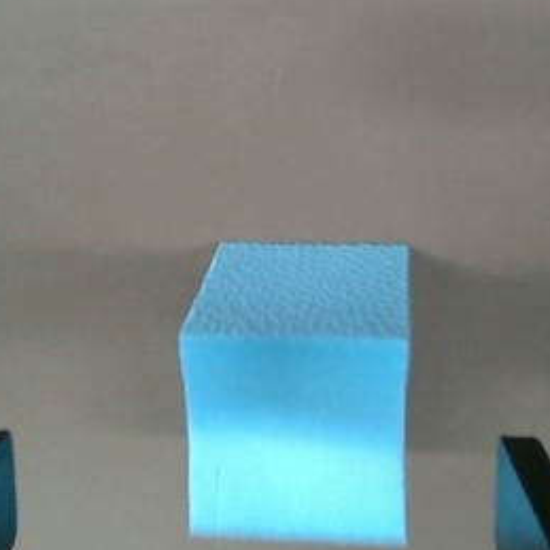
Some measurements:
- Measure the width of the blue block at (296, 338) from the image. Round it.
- Maybe 5cm.
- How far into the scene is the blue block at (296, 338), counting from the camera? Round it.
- Roughly 20cm from the viewpoint.
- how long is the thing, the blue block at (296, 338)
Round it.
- around 8cm
